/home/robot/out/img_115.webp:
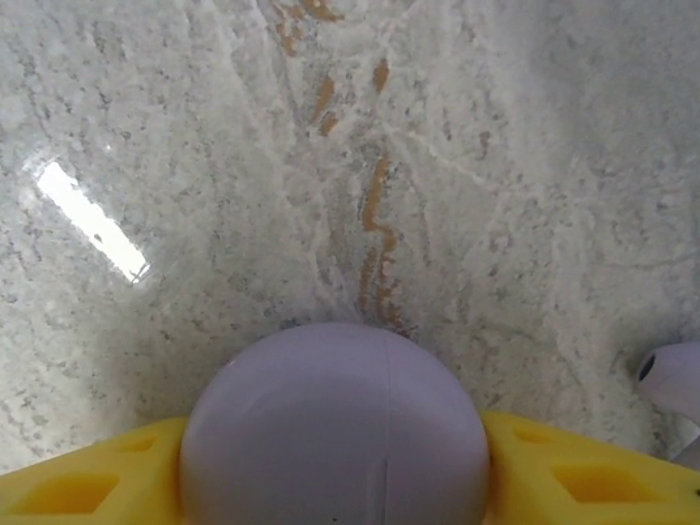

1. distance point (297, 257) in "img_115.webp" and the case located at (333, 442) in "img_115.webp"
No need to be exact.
3 cm
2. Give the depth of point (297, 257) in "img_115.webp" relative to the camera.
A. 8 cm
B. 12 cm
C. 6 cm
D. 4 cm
A
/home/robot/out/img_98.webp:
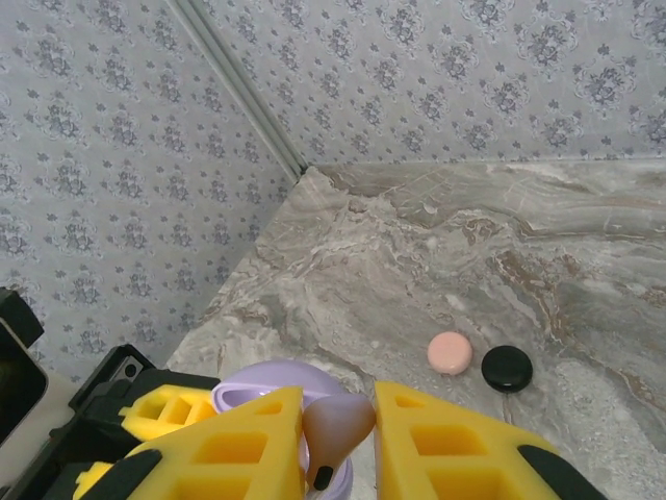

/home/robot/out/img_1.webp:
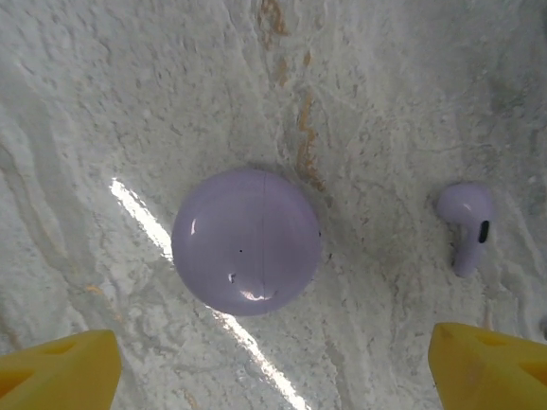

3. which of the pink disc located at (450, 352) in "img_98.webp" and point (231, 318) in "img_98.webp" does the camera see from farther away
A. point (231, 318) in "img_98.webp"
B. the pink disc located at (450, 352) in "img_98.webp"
A
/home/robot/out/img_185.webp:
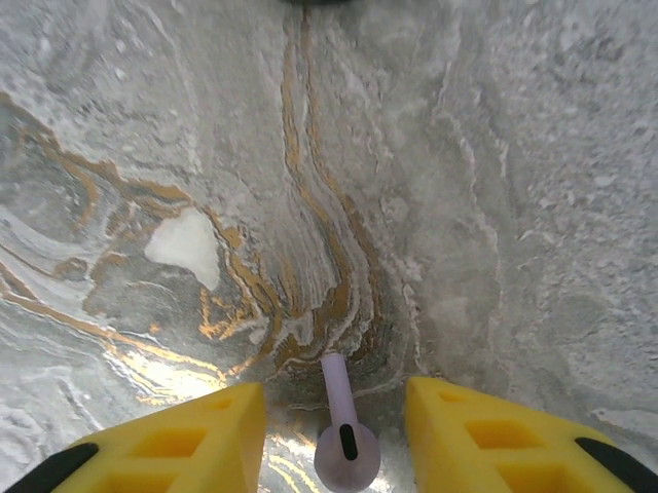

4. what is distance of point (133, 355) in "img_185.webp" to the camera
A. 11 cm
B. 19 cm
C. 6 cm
A
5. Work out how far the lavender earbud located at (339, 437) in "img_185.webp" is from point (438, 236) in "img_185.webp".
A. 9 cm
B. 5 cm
B
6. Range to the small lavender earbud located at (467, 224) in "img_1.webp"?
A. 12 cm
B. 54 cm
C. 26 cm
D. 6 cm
A
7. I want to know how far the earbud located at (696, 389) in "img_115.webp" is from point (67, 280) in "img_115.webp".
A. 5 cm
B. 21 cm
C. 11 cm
C
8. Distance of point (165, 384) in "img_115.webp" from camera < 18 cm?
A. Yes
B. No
A
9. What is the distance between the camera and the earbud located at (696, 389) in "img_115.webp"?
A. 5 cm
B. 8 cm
B
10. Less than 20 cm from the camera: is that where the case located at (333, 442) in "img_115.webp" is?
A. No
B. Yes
B
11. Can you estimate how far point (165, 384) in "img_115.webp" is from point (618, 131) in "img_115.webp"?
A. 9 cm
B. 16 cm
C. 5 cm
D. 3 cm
A
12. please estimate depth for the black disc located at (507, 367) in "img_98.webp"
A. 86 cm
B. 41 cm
B
